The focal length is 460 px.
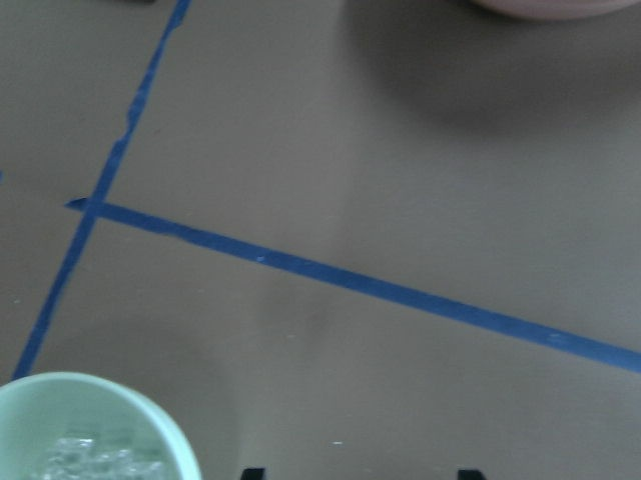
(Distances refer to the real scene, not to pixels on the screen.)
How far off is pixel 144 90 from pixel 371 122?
15.0 centimetres

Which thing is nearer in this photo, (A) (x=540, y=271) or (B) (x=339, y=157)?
(A) (x=540, y=271)

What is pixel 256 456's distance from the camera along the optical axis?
244 mm

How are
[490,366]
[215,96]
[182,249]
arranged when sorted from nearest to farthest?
1. [490,366]
2. [182,249]
3. [215,96]

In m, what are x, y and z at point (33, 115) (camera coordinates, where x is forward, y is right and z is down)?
(0.309, -0.193, -0.083)

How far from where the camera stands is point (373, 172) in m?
0.273

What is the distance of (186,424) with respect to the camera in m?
0.252

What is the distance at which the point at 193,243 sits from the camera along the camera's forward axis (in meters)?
0.275

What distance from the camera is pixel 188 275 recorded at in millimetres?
271

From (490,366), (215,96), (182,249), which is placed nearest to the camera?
(490,366)

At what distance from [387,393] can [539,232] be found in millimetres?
121

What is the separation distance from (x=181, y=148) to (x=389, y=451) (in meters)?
0.213

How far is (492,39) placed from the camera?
0.932ft

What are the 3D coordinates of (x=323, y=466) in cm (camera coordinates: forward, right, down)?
(24.0, 0.1, 11.8)

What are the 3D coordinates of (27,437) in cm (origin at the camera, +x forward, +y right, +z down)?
(24.5, -15.6, 10.6)

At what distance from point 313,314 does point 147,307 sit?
98 mm

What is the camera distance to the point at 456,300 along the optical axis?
0.825 ft

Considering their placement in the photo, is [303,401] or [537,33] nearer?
[303,401]

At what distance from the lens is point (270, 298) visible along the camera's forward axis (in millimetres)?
263

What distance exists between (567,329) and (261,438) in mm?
171

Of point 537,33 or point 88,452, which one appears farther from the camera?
point 537,33

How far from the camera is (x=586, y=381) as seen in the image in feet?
0.772

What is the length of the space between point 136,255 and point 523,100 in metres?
0.247
